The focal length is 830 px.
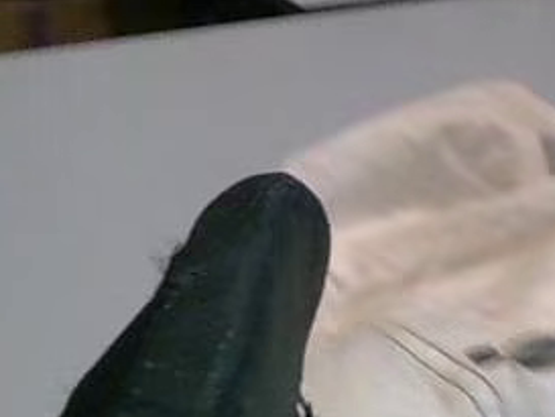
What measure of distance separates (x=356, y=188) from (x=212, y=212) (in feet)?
1.038

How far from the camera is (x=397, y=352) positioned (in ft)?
0.747

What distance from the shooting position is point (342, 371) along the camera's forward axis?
0.213 metres

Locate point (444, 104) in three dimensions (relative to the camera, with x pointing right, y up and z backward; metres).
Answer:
(0.091, 0.056, -0.442)

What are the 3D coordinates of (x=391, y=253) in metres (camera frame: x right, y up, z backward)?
(0.054, -0.022, -0.388)

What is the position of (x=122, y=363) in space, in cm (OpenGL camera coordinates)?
(-1.2, -1.2, -6.9)

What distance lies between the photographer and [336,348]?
229mm

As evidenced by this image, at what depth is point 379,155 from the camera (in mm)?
416

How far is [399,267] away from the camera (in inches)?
15.00

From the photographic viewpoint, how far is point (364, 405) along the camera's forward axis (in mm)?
195

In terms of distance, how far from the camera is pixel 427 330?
0.805ft

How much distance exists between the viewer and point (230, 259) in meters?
0.082

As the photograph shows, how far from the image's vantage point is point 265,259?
0.269 feet

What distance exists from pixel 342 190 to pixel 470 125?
0.082 meters

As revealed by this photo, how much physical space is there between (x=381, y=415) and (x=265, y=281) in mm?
124
